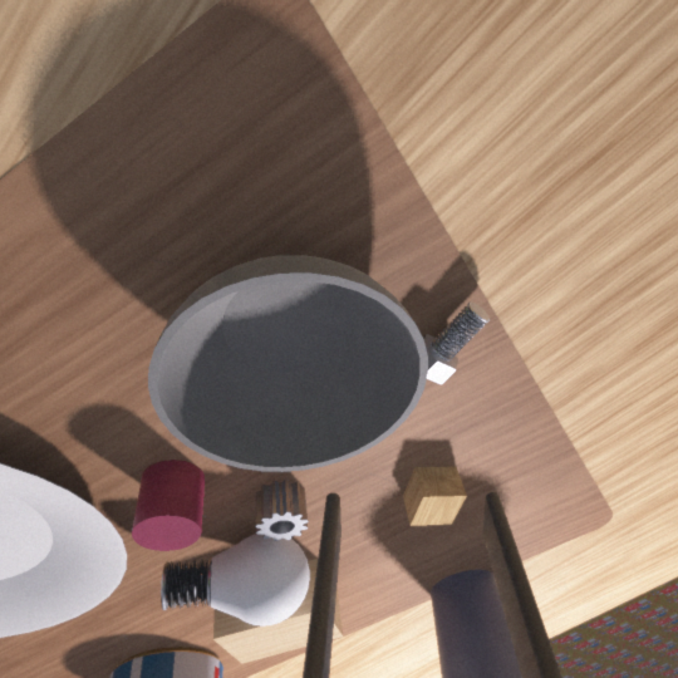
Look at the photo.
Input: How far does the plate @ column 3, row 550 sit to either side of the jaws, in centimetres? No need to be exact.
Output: 21 centimetres to the left
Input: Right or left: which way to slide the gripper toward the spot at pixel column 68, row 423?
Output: left
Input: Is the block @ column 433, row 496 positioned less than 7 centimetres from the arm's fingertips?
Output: no
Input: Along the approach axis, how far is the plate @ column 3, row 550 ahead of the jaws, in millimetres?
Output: approx. 105 millimetres
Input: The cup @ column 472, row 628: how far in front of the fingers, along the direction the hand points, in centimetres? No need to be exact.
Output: approx. 16 centimetres
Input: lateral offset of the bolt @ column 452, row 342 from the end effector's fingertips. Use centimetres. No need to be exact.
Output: 2 centimetres to the right
